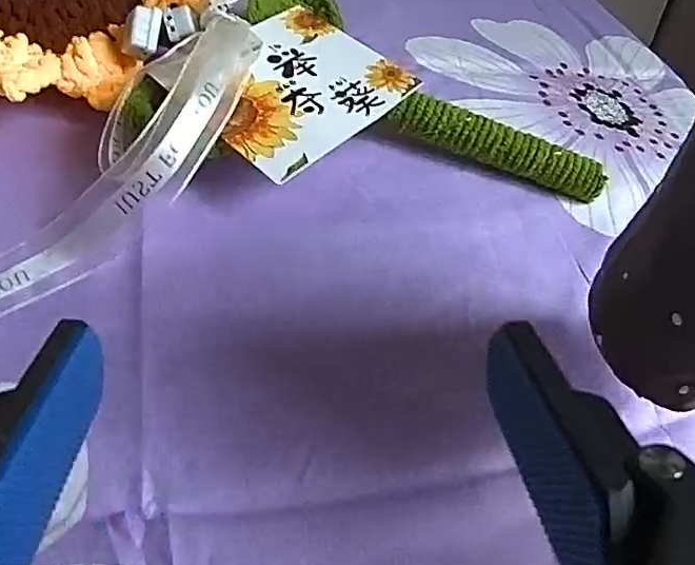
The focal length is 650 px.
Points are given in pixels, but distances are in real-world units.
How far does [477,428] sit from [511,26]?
1.122ft

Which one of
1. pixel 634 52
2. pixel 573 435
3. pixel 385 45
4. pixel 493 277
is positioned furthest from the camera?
pixel 634 52

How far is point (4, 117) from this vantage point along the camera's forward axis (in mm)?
294

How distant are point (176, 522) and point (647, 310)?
0.529 feet

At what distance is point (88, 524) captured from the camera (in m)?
0.180

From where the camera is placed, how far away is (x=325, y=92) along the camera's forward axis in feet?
0.990

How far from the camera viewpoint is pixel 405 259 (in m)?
0.278

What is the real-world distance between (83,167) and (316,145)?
11.0 cm

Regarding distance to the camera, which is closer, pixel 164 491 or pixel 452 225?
pixel 164 491

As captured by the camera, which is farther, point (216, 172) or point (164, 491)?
point (216, 172)

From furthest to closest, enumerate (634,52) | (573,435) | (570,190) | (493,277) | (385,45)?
(634,52) > (385,45) > (570,190) > (493,277) > (573,435)

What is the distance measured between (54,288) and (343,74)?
174mm

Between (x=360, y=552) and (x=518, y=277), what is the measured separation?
5.64 inches

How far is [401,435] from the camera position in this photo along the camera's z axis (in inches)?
8.76

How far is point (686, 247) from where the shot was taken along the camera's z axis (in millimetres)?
173

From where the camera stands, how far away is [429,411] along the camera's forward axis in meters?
0.231

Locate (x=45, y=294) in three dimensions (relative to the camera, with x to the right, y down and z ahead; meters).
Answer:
(-0.116, 0.008, 0.232)

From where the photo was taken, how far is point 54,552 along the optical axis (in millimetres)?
171

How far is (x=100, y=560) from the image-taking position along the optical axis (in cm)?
17.3

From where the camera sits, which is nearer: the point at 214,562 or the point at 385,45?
the point at 214,562

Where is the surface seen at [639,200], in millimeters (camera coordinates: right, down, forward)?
(164, -40, 335)

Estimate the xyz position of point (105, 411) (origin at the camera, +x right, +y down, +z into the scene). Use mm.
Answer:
(-80, 46, 207)

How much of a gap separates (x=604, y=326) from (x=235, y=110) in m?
0.181
